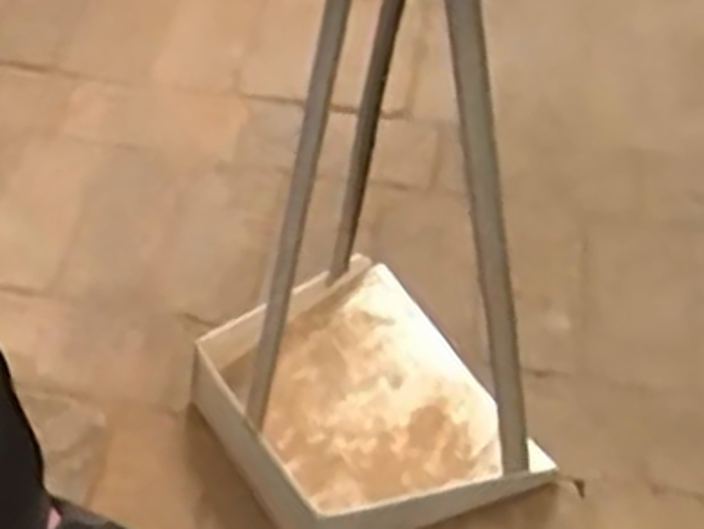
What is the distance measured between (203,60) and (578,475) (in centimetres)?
76.8

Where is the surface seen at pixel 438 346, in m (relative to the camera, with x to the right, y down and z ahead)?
(0.093, 0.088, 1.280)

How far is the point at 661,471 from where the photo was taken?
1196 mm

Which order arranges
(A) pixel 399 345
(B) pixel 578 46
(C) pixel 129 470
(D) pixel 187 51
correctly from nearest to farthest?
(C) pixel 129 470, (A) pixel 399 345, (D) pixel 187 51, (B) pixel 578 46

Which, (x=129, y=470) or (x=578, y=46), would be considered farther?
(x=578, y=46)

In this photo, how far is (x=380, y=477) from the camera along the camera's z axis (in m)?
1.158

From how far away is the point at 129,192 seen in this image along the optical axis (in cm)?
140.5

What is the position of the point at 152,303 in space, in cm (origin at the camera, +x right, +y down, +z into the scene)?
(-22.1, 4.3, 130.4)

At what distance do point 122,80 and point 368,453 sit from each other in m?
0.640

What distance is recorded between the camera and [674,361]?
130.3 cm

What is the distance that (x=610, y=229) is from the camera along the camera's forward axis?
56.83 inches

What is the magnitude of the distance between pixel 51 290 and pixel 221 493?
320mm

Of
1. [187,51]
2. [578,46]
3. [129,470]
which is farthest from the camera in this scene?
[578,46]

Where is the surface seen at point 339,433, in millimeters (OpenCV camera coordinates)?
(-13, 169, 1191)

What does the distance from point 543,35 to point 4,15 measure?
0.842 m

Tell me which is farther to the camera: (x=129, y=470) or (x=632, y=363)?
(x=632, y=363)

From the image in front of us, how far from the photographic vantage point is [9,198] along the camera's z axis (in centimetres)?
133.8

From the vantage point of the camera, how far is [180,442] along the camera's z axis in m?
1.186

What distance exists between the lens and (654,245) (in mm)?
1409

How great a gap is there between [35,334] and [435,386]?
430 mm

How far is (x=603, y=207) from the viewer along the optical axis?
148.3 cm

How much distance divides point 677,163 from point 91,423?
0.838 metres
